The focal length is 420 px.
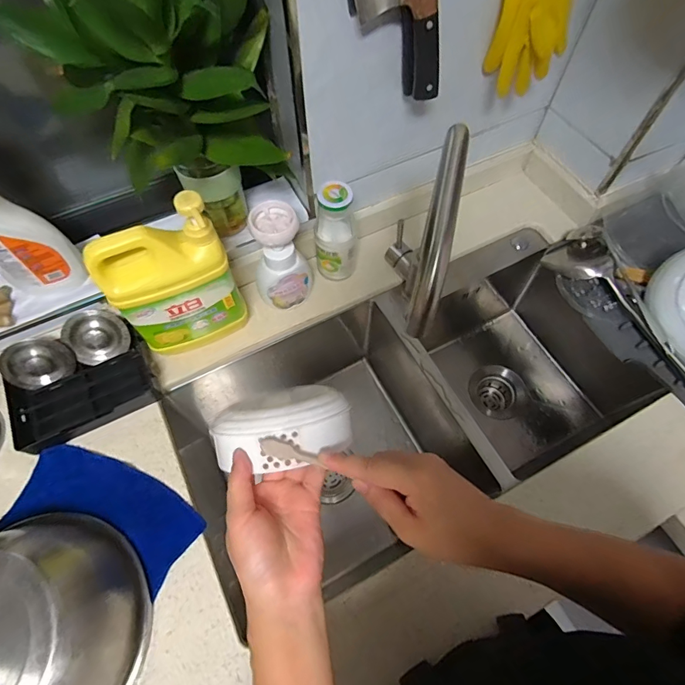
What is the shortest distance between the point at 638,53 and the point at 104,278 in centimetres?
74.8

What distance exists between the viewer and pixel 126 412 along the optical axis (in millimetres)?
588

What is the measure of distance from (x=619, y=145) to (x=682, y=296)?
24.9cm

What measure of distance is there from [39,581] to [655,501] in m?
0.723

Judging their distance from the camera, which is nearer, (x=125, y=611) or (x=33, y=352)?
(x=125, y=611)

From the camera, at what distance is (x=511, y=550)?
306 millimetres

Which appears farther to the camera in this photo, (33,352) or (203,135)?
(33,352)

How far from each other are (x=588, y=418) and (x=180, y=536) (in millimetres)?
747

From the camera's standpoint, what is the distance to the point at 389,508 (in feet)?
1.061

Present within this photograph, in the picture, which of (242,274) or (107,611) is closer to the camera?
(107,611)

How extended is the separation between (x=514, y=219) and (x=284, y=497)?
2.503 ft

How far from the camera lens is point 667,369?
2.062 feet

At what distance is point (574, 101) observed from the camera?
68.5cm

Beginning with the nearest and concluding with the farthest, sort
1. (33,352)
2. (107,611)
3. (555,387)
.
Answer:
(107,611) → (33,352) → (555,387)

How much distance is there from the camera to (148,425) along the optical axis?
1.962 ft

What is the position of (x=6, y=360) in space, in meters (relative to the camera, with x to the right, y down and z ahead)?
(-0.454, 0.024, 0.573)

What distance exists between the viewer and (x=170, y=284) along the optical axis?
50.7cm

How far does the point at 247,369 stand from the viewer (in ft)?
2.625

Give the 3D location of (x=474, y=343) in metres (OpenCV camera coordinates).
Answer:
(0.316, 0.002, 1.019)

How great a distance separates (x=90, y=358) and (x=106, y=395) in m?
0.072

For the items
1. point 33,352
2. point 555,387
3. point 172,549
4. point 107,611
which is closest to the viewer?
point 107,611

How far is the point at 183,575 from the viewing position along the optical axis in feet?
1.686

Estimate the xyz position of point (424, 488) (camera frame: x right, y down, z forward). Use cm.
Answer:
(6.0, 10.7, 31.2)
